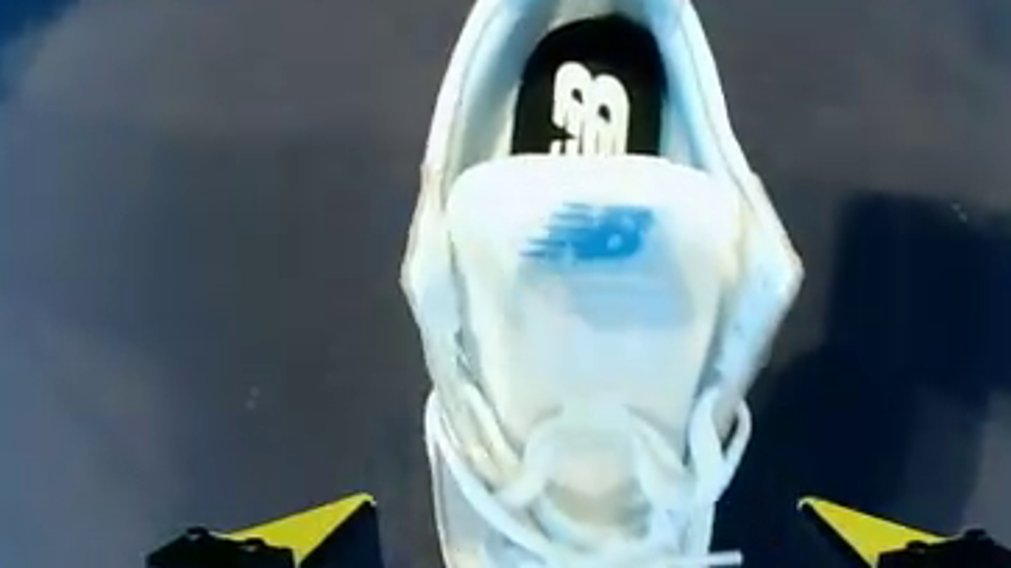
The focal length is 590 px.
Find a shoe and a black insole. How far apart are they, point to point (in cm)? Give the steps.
Shoe: at (591, 335), depth: about 14.2 cm
Black insole: at (586, 98), depth: about 20.4 cm
Difference in the image plane: about 8.1 cm
Depth difference = 20.4 - 14.2 = 6.2 cm
Distance = sqrt(difference in the image plane^2 + depth difference^2) = sqrt(8.1^2 + 6.2^2) = 10.2 cm
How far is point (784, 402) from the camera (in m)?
0.246
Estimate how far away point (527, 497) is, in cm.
14.4
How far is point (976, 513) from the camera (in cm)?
24.6
